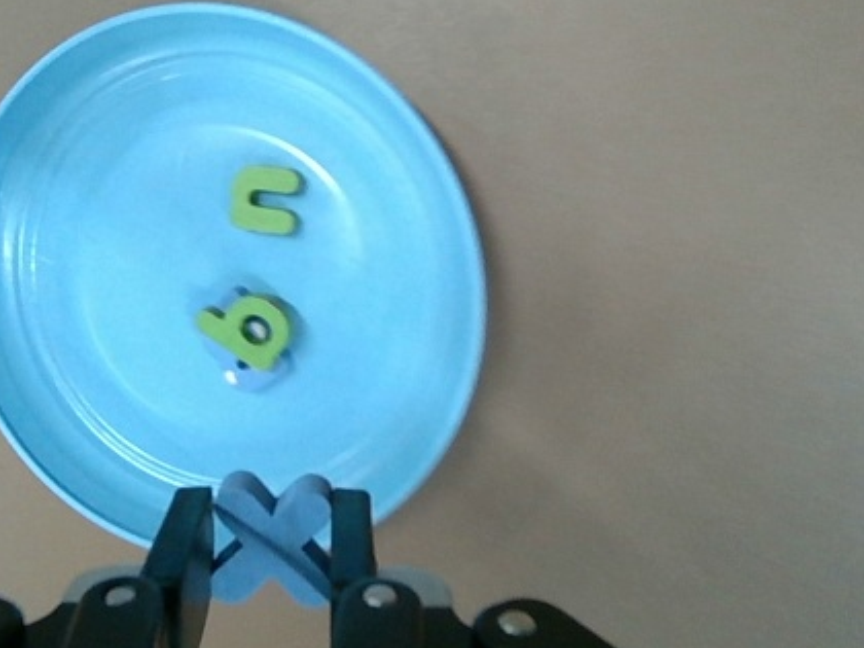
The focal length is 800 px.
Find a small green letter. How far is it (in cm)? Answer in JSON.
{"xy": [252, 328], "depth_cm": 29.5}
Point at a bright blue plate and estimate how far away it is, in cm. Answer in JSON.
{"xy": [95, 239], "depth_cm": 30.8}
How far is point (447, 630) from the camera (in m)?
0.117
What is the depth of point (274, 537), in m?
0.147
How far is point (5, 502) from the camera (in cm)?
34.6
